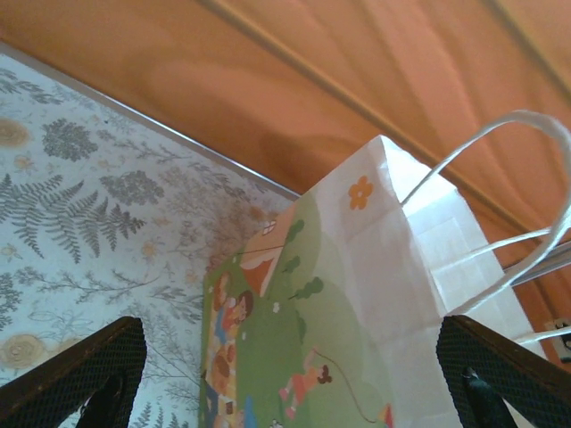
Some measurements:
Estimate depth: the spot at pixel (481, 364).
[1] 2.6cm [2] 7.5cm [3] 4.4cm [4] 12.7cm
2
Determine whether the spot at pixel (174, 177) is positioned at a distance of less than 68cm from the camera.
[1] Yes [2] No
1
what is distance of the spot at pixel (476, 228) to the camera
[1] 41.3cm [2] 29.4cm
2
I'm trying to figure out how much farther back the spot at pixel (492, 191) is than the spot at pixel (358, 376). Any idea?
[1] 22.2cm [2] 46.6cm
2
